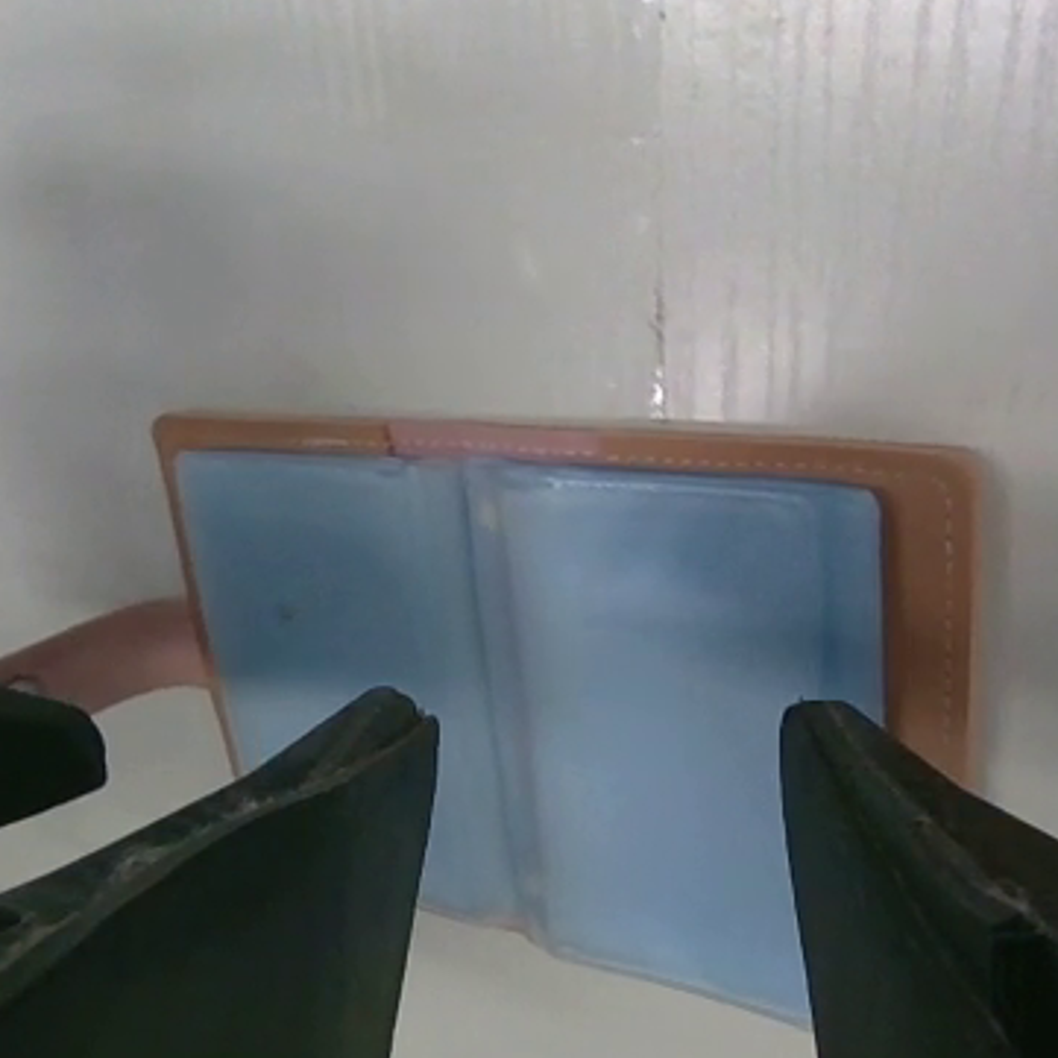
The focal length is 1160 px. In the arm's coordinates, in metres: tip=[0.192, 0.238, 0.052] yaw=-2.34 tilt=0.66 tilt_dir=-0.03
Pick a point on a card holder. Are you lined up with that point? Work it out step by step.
Card holder: at (608, 628)
Spot straight below the gripper: (718, 613)
Error right in the image ≈ -0.019 m
Error up in the image ≈ -0.007 m
Image right, in the arm's axes = (cos(yaw), sin(yaw)) = (cos(-2.34), sin(-2.34)) = (-0.696, -0.718)
Image up, in the arm's axes = (-sin(yaw), cos(yaw)) = (0.718, -0.696)
Move = error right × image right + error up × image up = -0.019 × (-0.696, -0.718) + (-0.007) × (0.718, -0.696) = (0.008, 0.019) m
New position = tip + move = (0.192, 0.238) + (0.008, 0.019) = (0.200, 0.257) m
Length of the move = √(0.008² + 0.019²) = 0.021 m
Lined up (within 0.02 m)? 0.021 ≥ 0.02, so no
